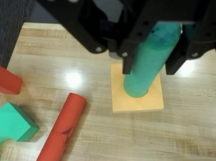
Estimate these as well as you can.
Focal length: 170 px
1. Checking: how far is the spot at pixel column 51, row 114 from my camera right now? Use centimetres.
~29 centimetres.
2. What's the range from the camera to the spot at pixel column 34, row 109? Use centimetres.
~29 centimetres.
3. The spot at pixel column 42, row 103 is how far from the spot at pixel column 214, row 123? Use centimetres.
~27 centimetres.
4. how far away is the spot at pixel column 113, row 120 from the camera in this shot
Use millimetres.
~274 millimetres.
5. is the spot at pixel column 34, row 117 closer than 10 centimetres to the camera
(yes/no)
No.
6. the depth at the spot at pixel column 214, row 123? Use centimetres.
~26 centimetres.
